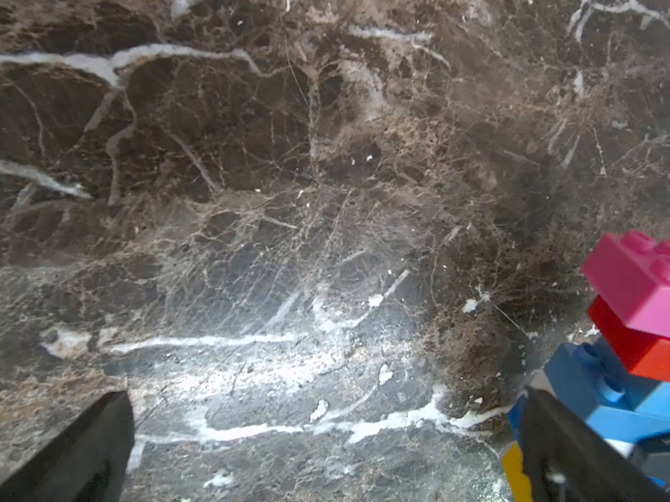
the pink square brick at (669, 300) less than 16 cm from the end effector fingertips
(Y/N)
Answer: Y
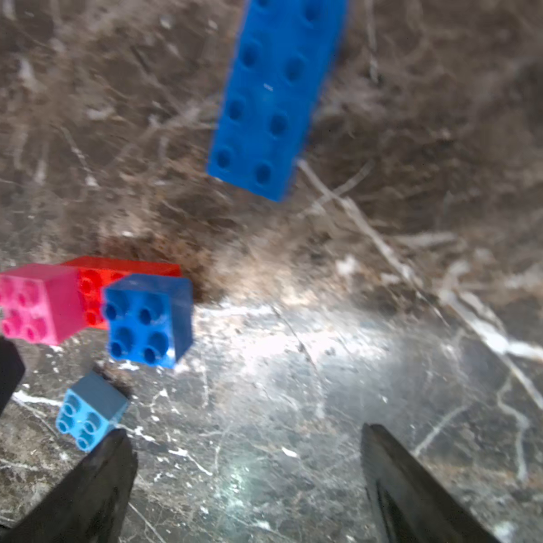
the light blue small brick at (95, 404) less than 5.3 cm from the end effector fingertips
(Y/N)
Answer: N
